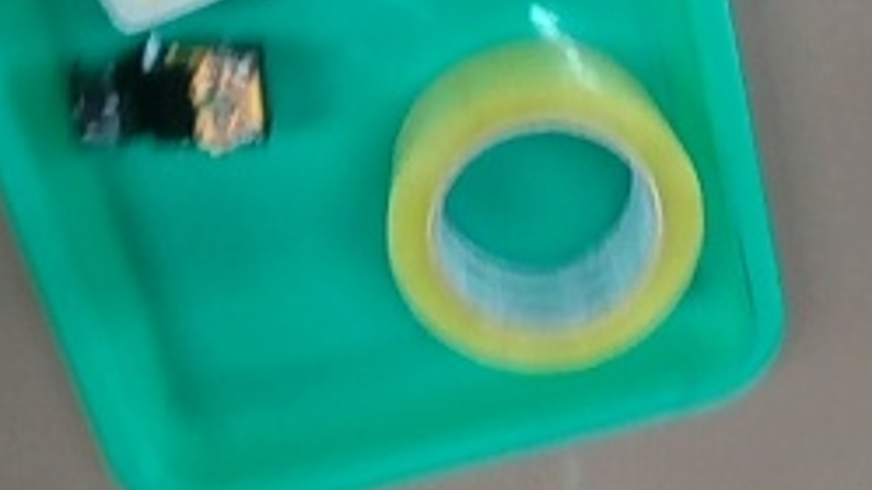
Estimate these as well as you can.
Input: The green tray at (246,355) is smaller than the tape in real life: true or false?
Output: False.
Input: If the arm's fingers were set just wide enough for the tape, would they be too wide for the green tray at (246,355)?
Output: No.
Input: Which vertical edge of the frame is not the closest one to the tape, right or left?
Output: Left.
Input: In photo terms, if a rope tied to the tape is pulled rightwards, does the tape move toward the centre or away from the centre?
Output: Away from the centre.
